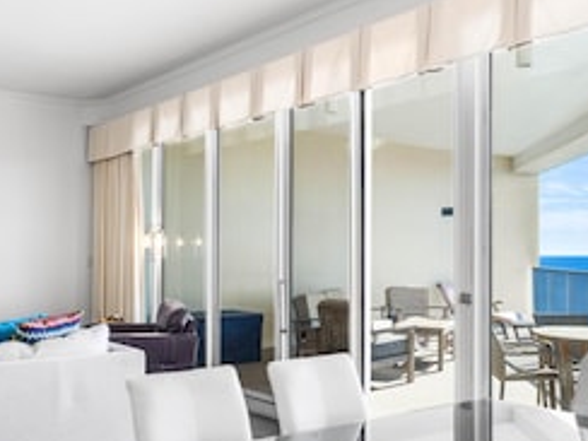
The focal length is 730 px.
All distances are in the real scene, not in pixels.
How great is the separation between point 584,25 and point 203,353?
3.84 meters

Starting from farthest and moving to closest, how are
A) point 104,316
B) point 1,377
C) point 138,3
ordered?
point 104,316
point 138,3
point 1,377

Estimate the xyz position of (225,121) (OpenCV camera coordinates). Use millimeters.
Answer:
(-528, -726, 5444)

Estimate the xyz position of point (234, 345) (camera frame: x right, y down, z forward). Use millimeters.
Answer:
(-484, 1004, 5724)

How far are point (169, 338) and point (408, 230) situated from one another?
1.93 m

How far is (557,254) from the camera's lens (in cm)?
362

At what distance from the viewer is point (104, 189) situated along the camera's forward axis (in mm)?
7141

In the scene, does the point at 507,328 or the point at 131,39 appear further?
the point at 131,39

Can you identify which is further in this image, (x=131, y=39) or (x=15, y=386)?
(x=131, y=39)

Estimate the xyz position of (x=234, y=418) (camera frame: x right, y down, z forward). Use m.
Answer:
(-0.19, 0.62, 2.24)

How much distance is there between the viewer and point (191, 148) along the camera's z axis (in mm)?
6288

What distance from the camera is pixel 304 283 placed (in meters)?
5.06

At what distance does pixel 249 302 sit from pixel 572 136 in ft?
9.18

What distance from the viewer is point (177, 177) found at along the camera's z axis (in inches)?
255

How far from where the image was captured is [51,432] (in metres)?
3.70

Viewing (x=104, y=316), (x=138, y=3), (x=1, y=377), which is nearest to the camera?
(x=1, y=377)

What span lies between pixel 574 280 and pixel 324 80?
190cm

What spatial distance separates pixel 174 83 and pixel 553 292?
12.5ft

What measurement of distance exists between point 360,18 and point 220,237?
2198mm

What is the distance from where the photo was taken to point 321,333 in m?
4.90

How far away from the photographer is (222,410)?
2217 millimetres

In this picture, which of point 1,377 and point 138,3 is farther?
point 138,3

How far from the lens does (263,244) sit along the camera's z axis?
5.46 m
